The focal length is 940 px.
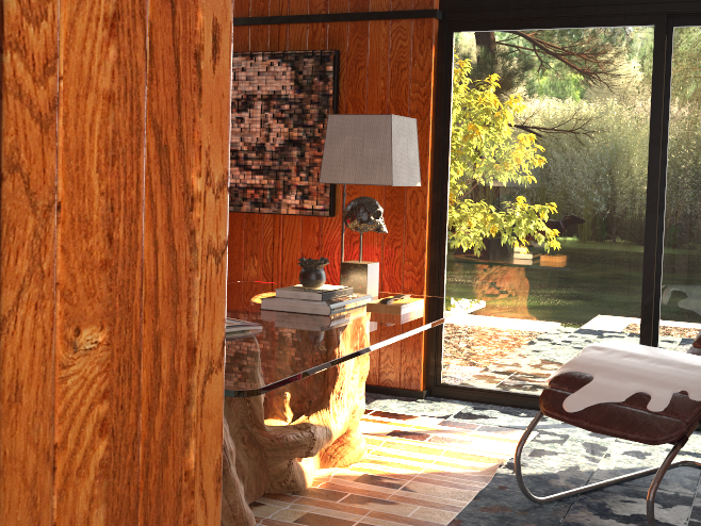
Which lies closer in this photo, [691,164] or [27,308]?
[27,308]

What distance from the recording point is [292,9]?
197 inches

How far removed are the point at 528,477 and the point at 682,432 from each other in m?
0.89

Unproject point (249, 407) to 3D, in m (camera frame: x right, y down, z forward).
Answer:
(-0.32, 0.46, 3.02)

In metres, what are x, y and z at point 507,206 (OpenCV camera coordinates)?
(0.78, -0.28, 4.68)

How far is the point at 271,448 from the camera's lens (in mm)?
3113

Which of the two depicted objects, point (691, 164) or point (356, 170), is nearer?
point (356, 170)

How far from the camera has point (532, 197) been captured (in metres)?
4.63

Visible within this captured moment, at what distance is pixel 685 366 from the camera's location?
309 centimetres

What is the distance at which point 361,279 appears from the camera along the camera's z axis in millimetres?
3790

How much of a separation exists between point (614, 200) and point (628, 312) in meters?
0.54

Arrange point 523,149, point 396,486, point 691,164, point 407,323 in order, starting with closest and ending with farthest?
point 407,323 < point 396,486 < point 691,164 < point 523,149

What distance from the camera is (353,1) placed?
15.9 ft

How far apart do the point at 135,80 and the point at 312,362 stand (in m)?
1.66

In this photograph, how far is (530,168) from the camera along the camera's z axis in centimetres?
462

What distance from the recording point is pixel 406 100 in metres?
4.78

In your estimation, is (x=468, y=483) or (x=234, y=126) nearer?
(x=468, y=483)

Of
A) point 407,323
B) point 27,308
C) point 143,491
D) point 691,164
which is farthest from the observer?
point 691,164

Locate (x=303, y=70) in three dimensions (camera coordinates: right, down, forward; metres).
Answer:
(-0.25, -1.01, 4.93)

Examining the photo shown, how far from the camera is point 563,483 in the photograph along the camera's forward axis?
355cm

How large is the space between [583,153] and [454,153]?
651 millimetres

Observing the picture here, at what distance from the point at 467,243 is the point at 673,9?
148cm

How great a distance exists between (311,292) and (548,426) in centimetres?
158
